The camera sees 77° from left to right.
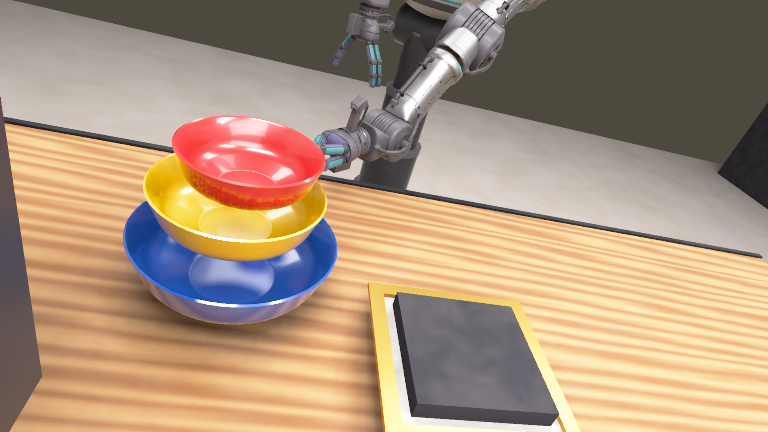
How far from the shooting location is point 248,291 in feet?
1.60

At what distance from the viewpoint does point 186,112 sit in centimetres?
268.5

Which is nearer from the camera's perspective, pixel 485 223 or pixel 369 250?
pixel 369 250

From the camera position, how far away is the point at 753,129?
4261 mm

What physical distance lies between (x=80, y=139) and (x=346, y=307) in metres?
0.44

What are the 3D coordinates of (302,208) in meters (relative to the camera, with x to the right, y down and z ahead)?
(-0.085, -0.008, 0.498)

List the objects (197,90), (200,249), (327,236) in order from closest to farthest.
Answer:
(200,249)
(327,236)
(197,90)

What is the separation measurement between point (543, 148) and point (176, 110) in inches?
105.11

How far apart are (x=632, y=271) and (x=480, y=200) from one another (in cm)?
201.0

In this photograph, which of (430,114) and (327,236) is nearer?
(327,236)

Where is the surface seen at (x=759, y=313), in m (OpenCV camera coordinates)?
(0.582, 0.151, 0.743)

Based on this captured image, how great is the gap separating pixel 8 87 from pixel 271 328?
107.35 inches

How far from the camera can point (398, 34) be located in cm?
106.7

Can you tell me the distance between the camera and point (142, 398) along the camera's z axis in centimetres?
37.3

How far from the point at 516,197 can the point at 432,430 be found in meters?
2.65

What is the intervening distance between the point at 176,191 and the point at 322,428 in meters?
0.26

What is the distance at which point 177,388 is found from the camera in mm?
387

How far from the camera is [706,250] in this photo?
0.89m

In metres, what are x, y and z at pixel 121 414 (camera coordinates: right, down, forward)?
(-0.196, 0.148, 0.359)

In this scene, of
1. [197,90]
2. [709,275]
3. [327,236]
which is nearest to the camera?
[327,236]

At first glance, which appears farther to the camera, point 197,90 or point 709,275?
point 197,90

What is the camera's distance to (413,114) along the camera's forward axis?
0.69 metres

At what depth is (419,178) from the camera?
277.0 centimetres
